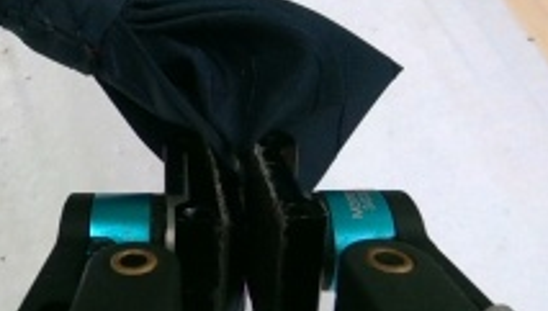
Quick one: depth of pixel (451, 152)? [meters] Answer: 0.321 m, roughly.
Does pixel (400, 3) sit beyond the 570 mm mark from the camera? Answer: No.
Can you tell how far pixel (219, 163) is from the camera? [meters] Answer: Looks like 0.096 m.
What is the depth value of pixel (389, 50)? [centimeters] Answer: The depth is 33.8 cm.
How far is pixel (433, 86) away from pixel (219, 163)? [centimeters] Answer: I'd say 26.2 cm.
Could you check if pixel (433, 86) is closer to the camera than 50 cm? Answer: Yes.
